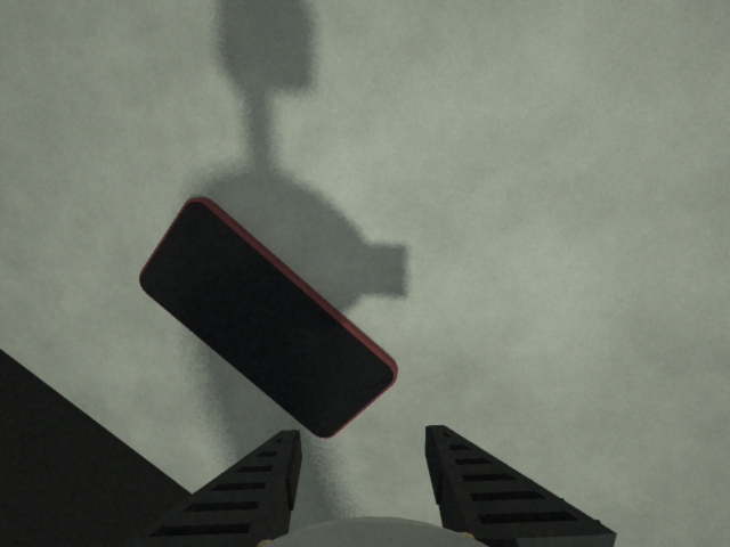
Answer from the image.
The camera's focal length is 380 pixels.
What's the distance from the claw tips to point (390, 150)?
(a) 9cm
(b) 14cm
(b)
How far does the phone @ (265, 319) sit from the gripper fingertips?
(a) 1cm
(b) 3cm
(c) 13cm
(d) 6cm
(c)
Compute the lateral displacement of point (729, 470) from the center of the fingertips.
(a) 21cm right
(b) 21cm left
(a)
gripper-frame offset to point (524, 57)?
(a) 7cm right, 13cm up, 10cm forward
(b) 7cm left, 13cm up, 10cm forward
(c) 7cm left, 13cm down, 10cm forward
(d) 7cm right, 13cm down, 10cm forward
(a)
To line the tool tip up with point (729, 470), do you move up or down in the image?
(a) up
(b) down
(b)
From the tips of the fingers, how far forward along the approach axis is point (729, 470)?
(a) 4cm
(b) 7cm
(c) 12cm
(b)
